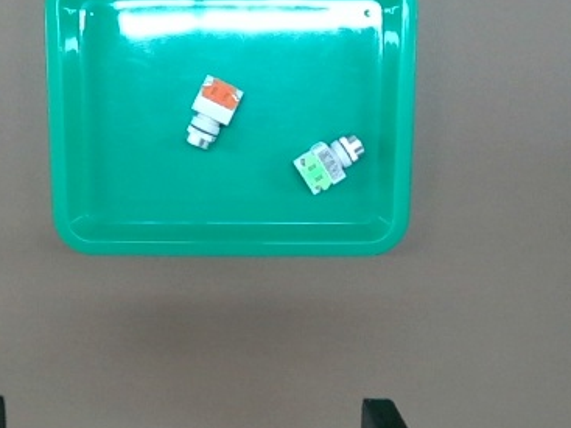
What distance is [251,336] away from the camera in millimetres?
612

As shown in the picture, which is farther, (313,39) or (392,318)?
(392,318)

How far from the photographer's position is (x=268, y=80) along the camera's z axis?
0.57 metres

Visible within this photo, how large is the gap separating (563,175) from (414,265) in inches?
6.54

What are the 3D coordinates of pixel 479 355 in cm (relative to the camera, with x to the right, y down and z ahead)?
(19.3, 14.1, 63.4)

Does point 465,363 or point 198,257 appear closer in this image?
point 198,257

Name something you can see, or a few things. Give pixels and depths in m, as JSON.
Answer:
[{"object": "light-green block", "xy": [324, 162], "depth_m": 0.554}, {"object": "green tray", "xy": [111, 115], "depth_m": 0.560}, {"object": "orange block", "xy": [213, 111], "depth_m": 0.533}]

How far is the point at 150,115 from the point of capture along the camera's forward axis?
0.56m

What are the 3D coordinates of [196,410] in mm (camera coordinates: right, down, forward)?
(-92, 201, 622)

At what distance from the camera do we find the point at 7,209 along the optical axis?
0.57 metres

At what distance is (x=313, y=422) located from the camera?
63.4 centimetres

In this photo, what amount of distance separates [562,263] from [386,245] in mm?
185

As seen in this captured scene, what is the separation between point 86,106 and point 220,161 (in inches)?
5.42

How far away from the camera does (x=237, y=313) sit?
1.988ft

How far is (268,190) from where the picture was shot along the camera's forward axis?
586mm

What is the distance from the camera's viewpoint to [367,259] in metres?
0.61

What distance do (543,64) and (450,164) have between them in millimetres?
126
